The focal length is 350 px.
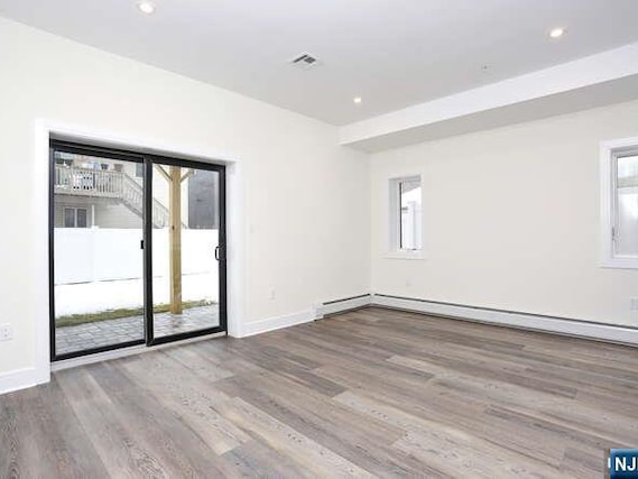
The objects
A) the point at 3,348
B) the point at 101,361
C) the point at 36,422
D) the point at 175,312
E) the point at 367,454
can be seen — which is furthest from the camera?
the point at 175,312

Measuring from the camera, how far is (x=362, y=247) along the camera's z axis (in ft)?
20.0

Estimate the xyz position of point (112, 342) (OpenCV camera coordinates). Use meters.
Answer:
(-2.12, 1.06, 3.59)

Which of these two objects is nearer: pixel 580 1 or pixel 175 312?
pixel 580 1

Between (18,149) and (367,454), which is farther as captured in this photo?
(18,149)

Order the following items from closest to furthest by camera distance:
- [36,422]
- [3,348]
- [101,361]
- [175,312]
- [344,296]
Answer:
1. [36,422]
2. [3,348]
3. [101,361]
4. [175,312]
5. [344,296]

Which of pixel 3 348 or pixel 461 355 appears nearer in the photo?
pixel 3 348

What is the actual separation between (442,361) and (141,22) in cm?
398

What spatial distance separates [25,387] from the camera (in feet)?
9.15

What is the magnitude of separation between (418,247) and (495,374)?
9.86ft

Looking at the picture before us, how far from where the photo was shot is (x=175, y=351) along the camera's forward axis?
3688mm

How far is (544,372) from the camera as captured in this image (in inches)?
120

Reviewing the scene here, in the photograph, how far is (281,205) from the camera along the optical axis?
188 inches

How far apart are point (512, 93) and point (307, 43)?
2.39m

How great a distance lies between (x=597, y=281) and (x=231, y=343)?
14.1 feet

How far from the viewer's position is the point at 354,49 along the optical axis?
10.9 ft

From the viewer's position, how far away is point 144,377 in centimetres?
300

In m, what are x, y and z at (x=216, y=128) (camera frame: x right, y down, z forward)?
(-1.19, -1.30, 4.08)

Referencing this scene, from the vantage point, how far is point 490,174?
4890mm

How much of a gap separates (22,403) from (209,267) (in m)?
2.16

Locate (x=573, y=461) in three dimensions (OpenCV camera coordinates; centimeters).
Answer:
(134, 116, 185)

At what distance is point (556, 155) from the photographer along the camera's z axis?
14.2 ft

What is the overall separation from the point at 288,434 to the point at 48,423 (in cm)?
158
